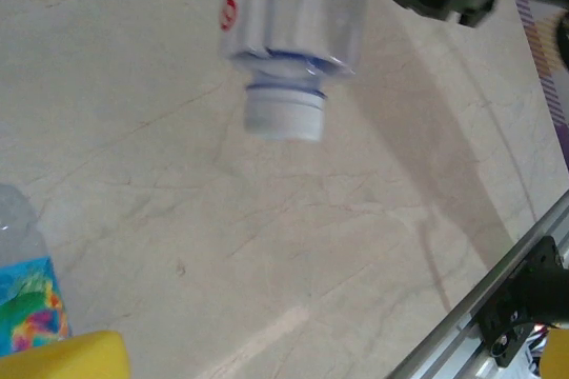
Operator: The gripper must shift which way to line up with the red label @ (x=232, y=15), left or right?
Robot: left
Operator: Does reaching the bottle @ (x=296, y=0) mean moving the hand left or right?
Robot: left
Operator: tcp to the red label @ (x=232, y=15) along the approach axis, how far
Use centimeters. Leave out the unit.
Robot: 9.7
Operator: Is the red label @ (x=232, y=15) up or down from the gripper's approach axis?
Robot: up
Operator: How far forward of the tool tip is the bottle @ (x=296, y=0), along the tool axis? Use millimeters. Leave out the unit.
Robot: 97
